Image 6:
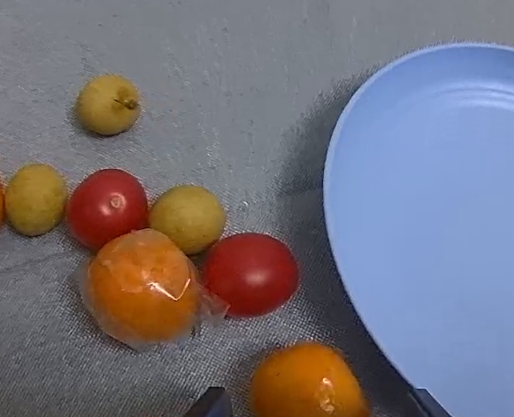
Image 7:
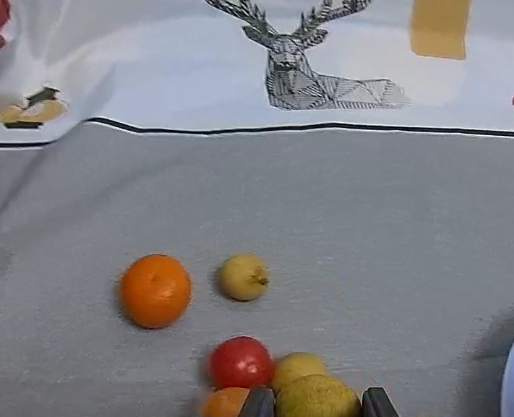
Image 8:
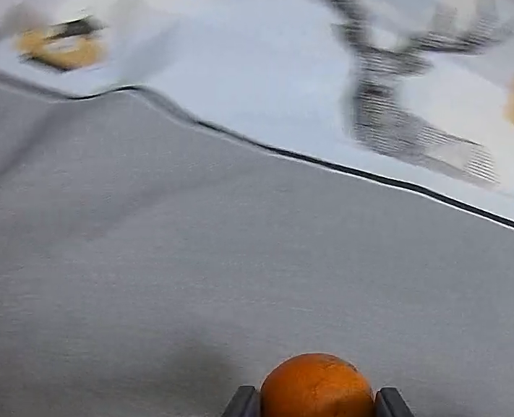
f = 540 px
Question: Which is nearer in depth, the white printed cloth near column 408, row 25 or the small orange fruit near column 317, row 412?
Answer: the small orange fruit

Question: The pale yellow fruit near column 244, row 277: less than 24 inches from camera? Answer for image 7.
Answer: yes

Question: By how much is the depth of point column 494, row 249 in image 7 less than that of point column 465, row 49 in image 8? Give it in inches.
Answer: 2.9 inches

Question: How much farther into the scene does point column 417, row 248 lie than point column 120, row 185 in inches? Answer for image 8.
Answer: approximately 1.9 inches

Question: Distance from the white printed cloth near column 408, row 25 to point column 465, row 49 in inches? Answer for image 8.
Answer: approximately 2.2 inches

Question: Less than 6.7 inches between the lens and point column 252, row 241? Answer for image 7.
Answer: no

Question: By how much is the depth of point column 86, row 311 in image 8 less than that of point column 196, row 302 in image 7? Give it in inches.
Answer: 3.0 inches

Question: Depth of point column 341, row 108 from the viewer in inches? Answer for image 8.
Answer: approximately 14.9 inches

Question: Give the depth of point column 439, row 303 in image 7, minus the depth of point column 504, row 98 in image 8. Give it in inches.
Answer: -4.8 inches

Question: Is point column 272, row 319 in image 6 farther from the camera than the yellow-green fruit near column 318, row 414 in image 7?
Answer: yes

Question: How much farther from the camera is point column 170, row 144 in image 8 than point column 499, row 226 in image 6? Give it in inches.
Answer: 3.1 inches

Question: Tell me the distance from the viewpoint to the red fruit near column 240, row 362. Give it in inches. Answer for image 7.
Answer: approximately 9.9 inches

